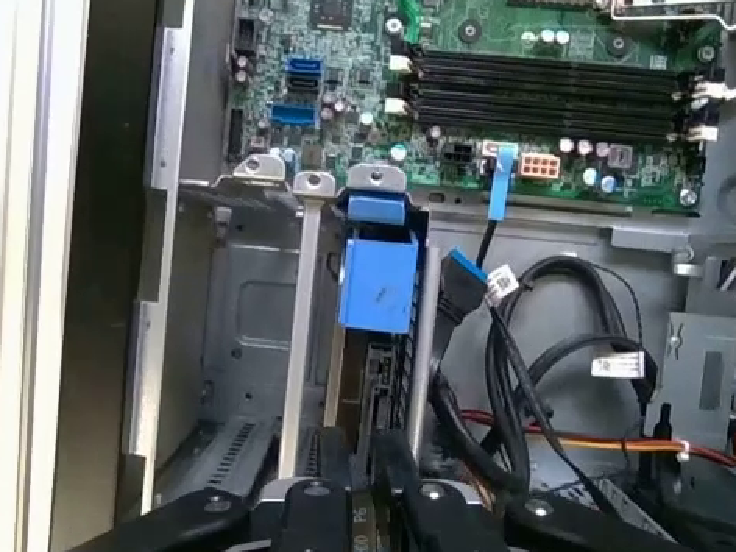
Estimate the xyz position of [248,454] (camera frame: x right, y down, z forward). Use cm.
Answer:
(-5.5, 8.2, 27.8)

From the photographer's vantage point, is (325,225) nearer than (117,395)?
No

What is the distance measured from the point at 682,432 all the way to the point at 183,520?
25.9 centimetres

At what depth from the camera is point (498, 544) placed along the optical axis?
9.5 cm

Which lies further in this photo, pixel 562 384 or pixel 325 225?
pixel 562 384

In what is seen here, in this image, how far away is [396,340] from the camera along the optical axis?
0.624 feet

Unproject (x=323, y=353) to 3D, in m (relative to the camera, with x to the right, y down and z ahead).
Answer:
(-0.014, 0.025, 0.197)

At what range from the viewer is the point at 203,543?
100 millimetres

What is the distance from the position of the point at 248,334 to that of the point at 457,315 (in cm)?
12.8

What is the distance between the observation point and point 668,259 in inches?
13.47

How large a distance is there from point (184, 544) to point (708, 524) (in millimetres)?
234

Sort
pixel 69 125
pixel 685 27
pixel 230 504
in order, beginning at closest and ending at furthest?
1. pixel 230 504
2. pixel 685 27
3. pixel 69 125

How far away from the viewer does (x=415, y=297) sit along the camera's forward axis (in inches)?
7.70

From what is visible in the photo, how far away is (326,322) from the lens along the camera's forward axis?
0.20 meters

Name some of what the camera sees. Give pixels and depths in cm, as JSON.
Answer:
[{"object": "metal cage", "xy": [240, 303], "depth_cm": 33.7}, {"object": "green motherboard", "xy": [520, 86], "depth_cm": 31.8}, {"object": "disk", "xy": [378, 289], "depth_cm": 18.4}]

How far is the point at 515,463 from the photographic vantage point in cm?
27.2

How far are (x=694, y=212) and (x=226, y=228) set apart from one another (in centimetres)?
25.0

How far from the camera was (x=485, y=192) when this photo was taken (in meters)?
0.33
